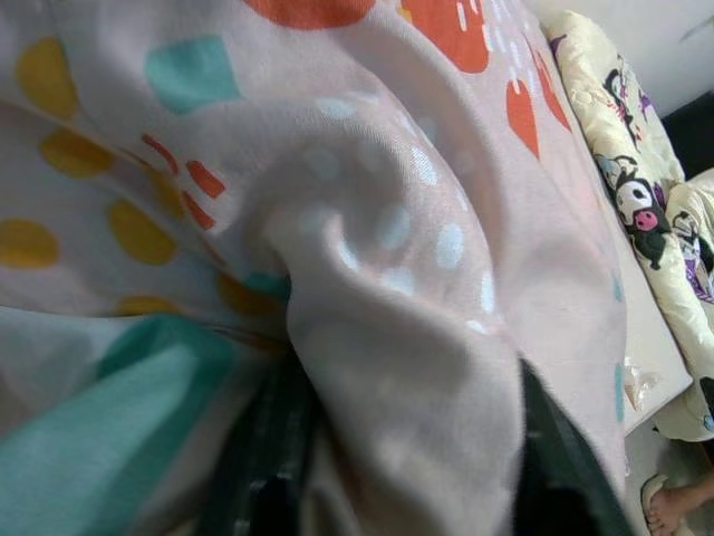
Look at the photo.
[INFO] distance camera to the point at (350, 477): 7.3 centimeters
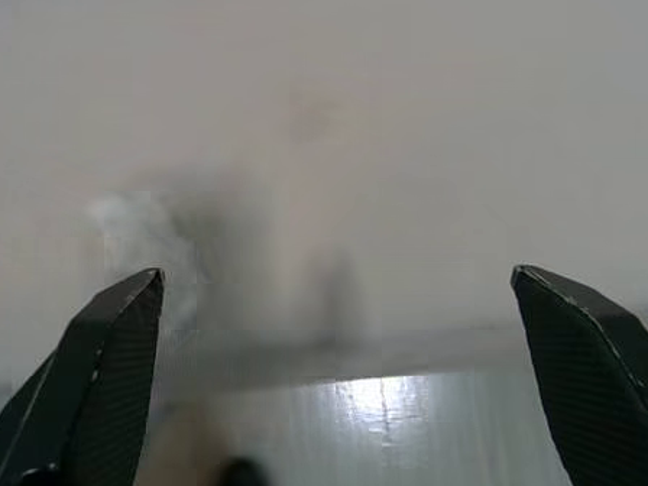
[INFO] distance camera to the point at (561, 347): 9.4 centimeters
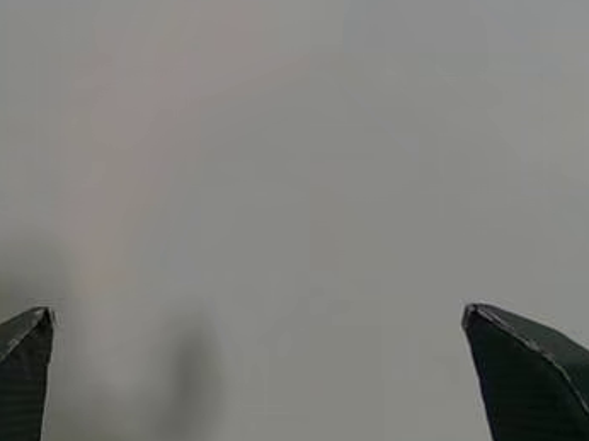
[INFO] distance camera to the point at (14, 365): 8.8 centimeters
